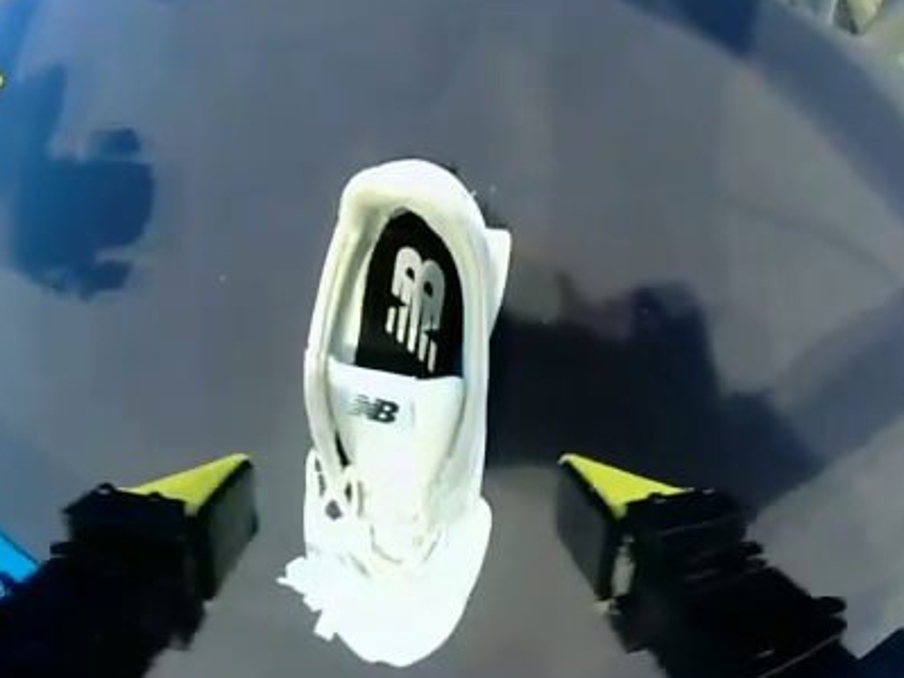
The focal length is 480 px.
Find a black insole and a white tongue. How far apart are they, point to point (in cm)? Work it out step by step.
Black insole: pixel (408, 336), depth ~ 24.7 cm
White tongue: pixel (395, 418), depth ~ 18.3 cm
Difference across the image ~ 2.6 cm
Depth difference = 24.7 - 18.3 = 6.4 cm
Straight-line distance = sqrt(difference across the image**2 + depth difference**2) = sqrt(2.6**2 + 6.4**2) = 6.9 cm
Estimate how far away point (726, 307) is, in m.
0.258
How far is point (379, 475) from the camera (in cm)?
19.2
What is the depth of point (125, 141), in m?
0.327
